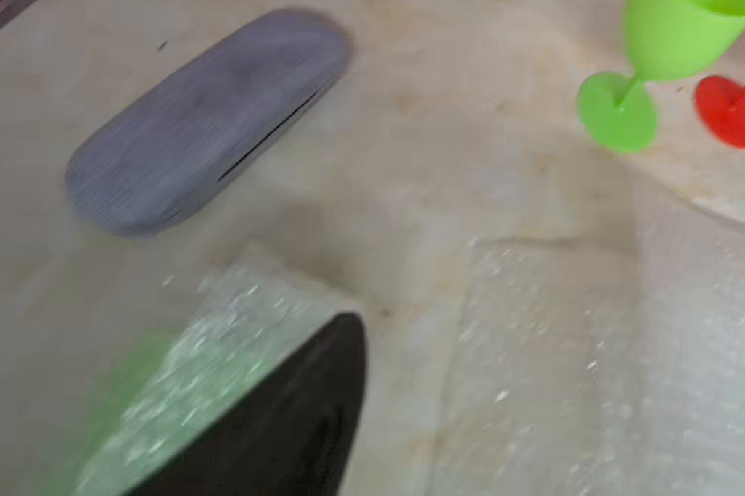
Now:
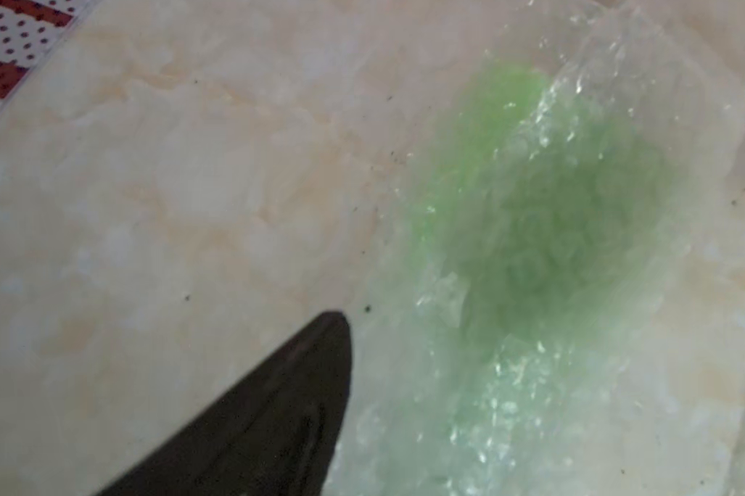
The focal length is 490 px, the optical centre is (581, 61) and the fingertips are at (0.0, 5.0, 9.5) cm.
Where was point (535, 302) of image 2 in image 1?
out of view
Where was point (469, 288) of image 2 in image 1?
out of view
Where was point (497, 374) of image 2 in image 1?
out of view
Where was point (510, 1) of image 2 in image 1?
[175, 271]
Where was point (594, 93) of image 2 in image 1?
[216, 340]
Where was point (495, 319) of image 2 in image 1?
out of view
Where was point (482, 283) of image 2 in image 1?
out of view
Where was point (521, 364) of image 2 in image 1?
out of view
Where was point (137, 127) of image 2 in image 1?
out of view
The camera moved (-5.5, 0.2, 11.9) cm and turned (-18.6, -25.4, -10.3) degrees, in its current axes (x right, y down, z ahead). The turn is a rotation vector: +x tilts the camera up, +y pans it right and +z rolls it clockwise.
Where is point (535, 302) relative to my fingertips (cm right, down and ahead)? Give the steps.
In image 1: out of view, so can't triangulate
Estimated depth ≈ 12.8 cm
Right of the camera ≈ -1.2 cm
Down from the camera ≈ 5.9 cm
From the fingertips = (right, down, depth) − fingertips = (-1.2, 5.9, 12.8) − (0.0, 5.0, 9.5) = (-1.2, 0.9, 3.3) cm
Between the fingers? no
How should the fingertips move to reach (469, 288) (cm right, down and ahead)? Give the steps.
In image 1: out of view, so can't triangulate
Estimated depth ≈ 12.9 cm
Right of the camera ≈ -3.0 cm
Down from the camera ≈ 5.6 cm
From the fingertips = (right, down, depth) − fingertips = (-3.0, 5.6, 12.9) − (0.0, 5.0, 9.5) = (-3.0, 0.6, 3.4) cm
Between the fingers? no
